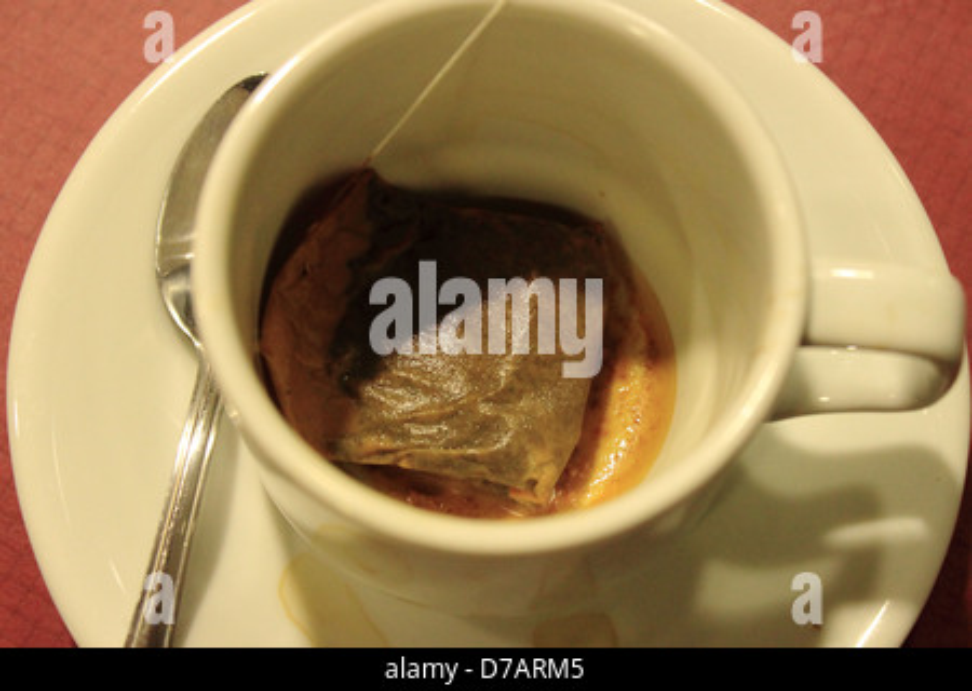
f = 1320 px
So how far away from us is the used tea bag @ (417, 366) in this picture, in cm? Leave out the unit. 22.3
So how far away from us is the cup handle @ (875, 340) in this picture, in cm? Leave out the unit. 17.6
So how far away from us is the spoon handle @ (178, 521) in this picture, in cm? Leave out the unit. 20.5
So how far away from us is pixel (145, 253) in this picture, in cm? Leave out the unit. 22.0
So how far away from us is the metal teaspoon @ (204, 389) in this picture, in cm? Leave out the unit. 21.3
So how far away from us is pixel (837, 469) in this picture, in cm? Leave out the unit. 21.7
